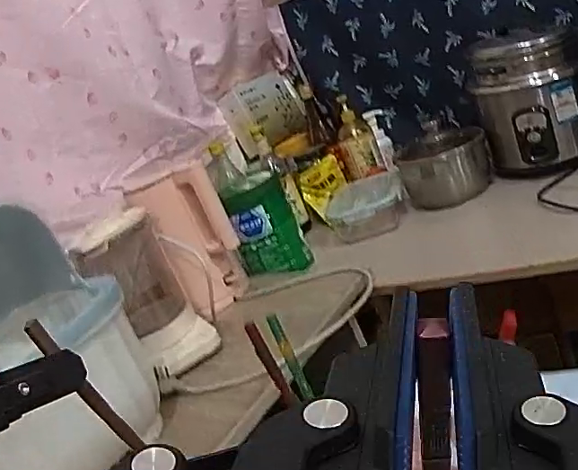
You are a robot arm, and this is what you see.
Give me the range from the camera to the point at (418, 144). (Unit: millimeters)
1040mm.
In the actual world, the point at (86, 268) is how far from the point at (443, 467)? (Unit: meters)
0.715m.
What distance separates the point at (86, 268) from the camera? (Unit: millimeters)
753mm.
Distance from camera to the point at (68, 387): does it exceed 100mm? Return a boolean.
True
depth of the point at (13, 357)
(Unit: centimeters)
69.7cm.
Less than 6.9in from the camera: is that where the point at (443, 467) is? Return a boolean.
True
